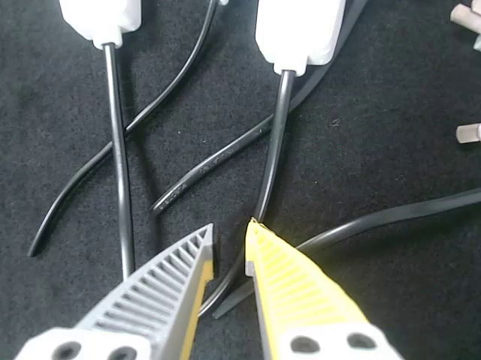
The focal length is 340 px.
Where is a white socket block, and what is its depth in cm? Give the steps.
Location: (101, 20)
Endpoints: (69, 24), (140, 24)
Span in the image = 140 − 69 = 71 px
Physical span ≈ 2.9 cm
Distance = focal length × physical span ÷ span in the image = 340 × 2.9 ÷ 71 = 13.9 cm
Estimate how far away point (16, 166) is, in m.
0.155
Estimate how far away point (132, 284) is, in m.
0.093
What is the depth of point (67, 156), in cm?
15.2
